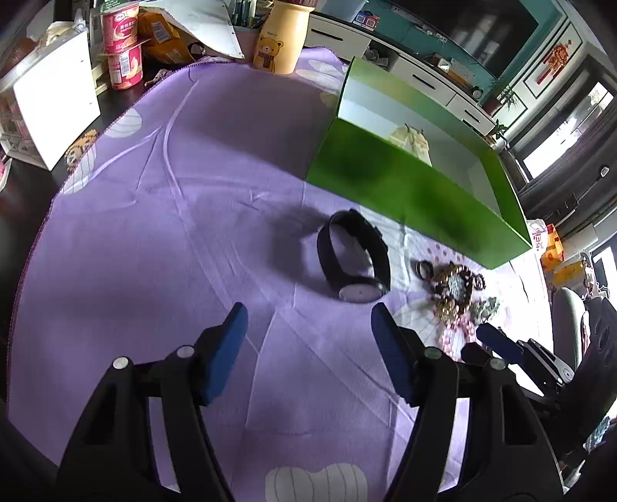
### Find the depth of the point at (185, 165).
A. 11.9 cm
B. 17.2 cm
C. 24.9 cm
B

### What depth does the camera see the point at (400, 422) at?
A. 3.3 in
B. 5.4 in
B

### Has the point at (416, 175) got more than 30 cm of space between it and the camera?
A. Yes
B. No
B

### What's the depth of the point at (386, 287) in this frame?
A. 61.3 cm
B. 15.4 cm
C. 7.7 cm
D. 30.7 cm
B

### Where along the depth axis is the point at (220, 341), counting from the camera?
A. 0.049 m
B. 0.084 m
B

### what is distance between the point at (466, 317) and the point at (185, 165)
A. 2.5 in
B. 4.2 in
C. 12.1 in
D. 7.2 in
C

